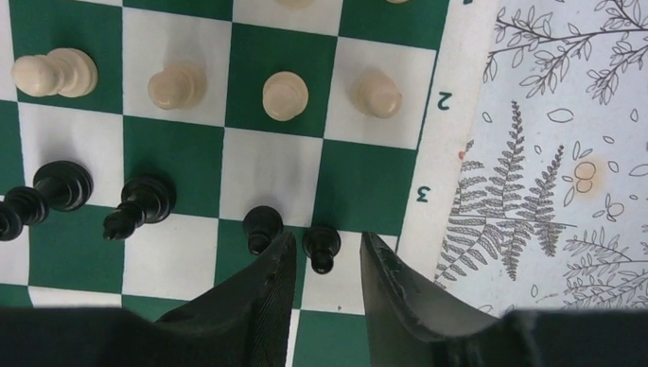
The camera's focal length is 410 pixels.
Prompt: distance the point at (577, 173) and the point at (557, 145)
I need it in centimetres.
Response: roughly 1.6 centimetres

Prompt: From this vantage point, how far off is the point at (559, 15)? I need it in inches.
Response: Estimated at 5.8 inches.

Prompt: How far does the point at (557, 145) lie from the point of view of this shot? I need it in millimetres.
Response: I'd say 161 millimetres.

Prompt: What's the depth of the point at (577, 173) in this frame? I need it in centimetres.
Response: I'd estimate 16.5 centimetres.

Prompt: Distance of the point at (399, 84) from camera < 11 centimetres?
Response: no

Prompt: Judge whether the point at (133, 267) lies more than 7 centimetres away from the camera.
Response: yes

